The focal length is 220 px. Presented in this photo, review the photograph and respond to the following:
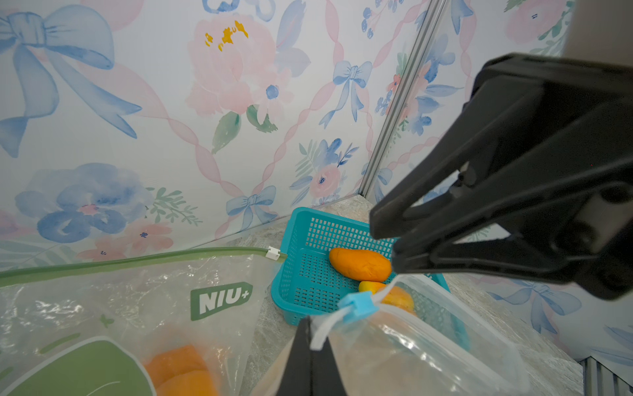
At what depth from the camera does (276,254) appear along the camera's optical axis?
0.249m

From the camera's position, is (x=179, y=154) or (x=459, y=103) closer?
(x=179, y=154)

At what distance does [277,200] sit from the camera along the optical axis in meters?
0.648

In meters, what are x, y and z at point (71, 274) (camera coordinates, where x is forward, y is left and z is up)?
(0.158, 0.172, -0.048)

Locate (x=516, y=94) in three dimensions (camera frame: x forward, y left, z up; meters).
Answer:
(0.083, -0.077, 0.038)

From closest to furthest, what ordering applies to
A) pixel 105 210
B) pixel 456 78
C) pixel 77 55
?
pixel 77 55 < pixel 105 210 < pixel 456 78

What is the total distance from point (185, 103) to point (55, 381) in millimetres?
355

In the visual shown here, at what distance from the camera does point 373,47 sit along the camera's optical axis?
57.6 cm

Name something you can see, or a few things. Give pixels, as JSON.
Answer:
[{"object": "slider", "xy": [357, 303]}]

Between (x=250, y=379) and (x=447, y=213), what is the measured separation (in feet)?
1.333

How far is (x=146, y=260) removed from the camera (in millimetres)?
182

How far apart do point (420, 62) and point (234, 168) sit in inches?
24.86

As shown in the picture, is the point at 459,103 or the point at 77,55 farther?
the point at 459,103

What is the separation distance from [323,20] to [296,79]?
0.386 feet

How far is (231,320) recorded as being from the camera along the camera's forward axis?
23.6 cm

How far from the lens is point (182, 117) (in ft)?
1.263

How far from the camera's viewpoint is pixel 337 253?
56.2 centimetres

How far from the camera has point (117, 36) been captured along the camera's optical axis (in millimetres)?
288
